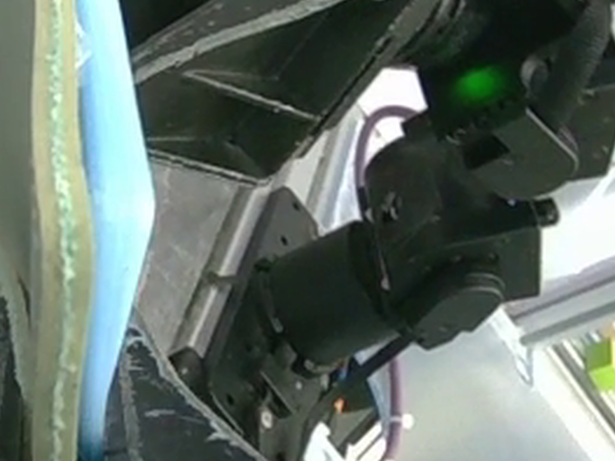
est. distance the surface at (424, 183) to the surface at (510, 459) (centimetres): 33.6
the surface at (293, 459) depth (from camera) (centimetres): 50.0
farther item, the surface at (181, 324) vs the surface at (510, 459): surface at (510, 459)
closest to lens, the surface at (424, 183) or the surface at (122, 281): surface at (122, 281)
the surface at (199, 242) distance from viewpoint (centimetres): 53.4
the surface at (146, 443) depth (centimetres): 9.0
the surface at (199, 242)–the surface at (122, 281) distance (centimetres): 44.4
